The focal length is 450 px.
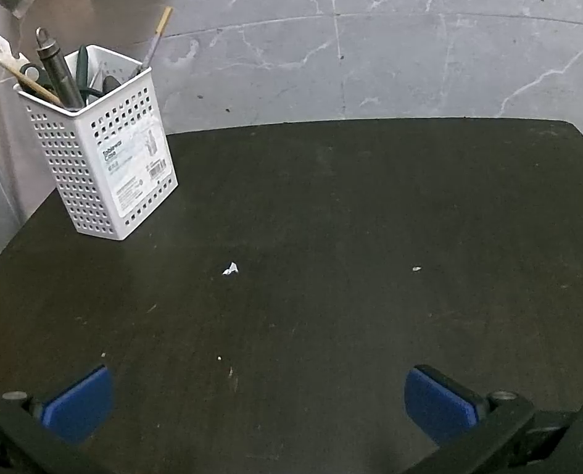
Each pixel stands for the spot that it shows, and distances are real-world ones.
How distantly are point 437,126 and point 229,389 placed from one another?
0.416 m

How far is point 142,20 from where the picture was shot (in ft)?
1.709

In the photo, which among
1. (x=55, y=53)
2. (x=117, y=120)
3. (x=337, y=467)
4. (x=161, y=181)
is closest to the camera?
(x=337, y=467)

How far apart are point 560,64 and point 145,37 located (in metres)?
0.541

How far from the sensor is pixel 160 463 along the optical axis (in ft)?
0.790

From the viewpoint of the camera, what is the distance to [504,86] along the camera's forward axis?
0.525 metres

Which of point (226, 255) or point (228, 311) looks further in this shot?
point (226, 255)

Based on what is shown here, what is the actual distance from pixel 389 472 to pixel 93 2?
23.87 inches

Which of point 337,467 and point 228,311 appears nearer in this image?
point 337,467

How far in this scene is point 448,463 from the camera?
0.211 feet

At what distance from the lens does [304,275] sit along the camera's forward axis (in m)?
0.360

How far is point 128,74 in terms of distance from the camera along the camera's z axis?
16.79 inches

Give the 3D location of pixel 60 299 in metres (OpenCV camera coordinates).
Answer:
(-0.203, 0.054, 0.366)

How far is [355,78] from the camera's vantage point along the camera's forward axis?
21.58 inches

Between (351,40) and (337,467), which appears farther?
(351,40)

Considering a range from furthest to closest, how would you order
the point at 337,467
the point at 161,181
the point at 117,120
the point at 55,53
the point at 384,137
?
the point at 384,137
the point at 161,181
the point at 117,120
the point at 55,53
the point at 337,467

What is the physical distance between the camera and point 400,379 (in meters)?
0.274

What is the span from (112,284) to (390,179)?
0.287 meters

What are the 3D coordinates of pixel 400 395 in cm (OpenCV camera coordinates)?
(6.8, 9.6, 26.4)

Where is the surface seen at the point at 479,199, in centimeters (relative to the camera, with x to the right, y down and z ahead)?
(18.1, -3.7, 41.6)

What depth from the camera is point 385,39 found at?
51.3cm

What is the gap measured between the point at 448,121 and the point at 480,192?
0.555ft

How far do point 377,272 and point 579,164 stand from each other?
30.4cm
